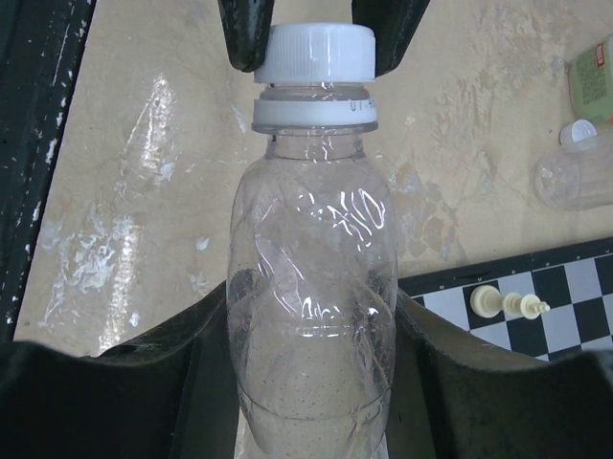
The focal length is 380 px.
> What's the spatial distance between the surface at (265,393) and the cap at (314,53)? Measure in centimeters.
8.0
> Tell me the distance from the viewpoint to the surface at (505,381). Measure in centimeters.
4.3
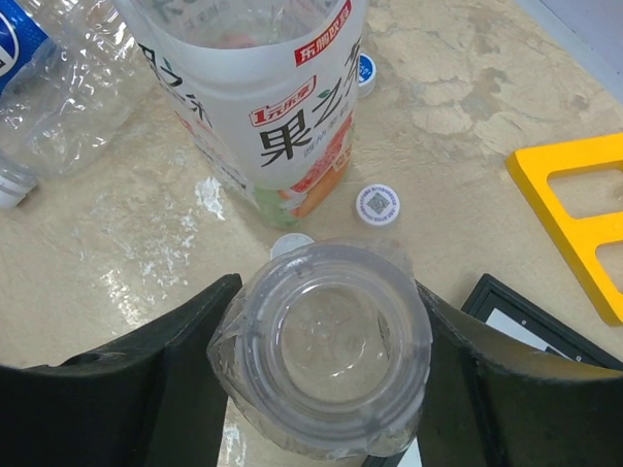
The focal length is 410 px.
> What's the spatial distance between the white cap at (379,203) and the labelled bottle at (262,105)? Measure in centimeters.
15.0
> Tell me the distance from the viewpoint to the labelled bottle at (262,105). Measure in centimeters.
12.9
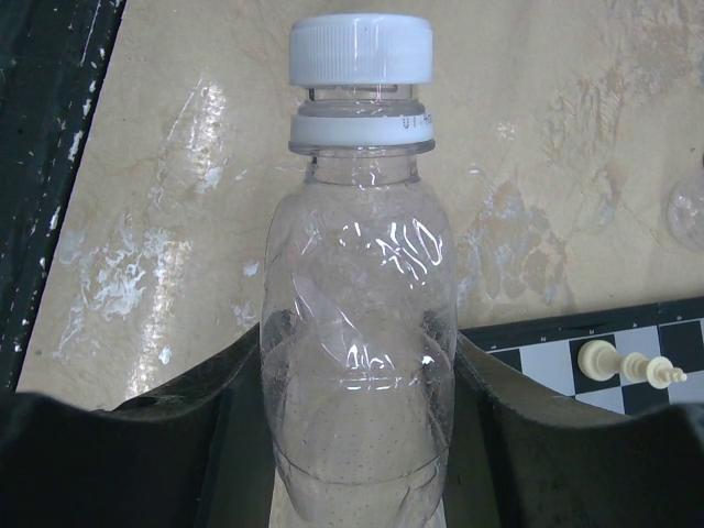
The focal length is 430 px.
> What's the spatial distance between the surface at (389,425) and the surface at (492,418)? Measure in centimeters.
2.6
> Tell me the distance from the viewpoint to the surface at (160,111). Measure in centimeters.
25.7
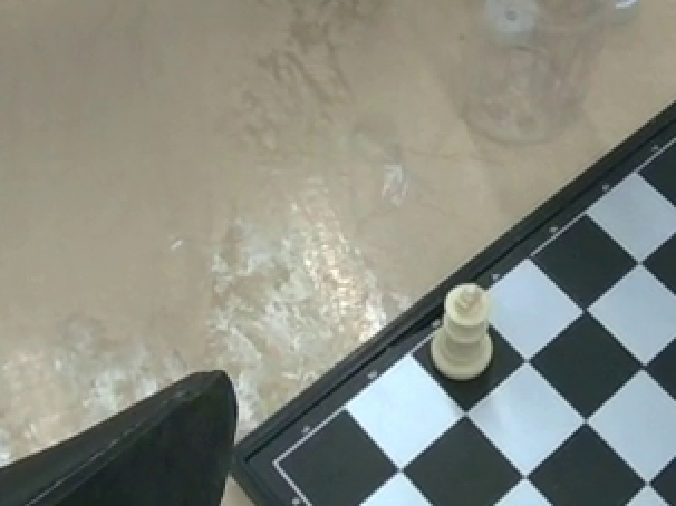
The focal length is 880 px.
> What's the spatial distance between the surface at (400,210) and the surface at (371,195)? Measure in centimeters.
1.7
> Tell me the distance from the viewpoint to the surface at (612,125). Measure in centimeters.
44.6
